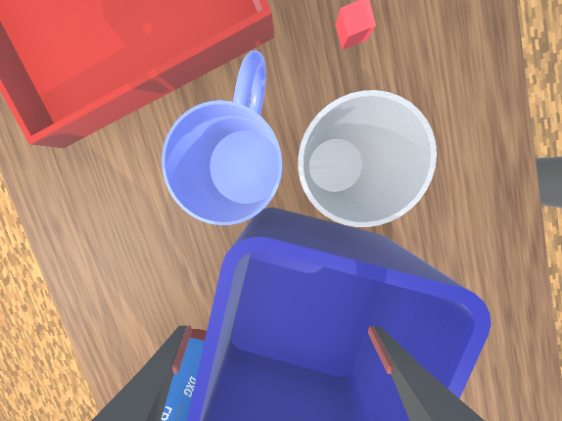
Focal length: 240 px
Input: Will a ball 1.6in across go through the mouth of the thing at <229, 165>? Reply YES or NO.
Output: YES.
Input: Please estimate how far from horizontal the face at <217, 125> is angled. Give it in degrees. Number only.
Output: 90
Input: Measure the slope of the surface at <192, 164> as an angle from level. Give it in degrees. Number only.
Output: 90
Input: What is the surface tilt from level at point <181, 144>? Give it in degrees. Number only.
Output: 90
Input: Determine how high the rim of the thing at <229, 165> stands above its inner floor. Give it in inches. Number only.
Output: 3.4
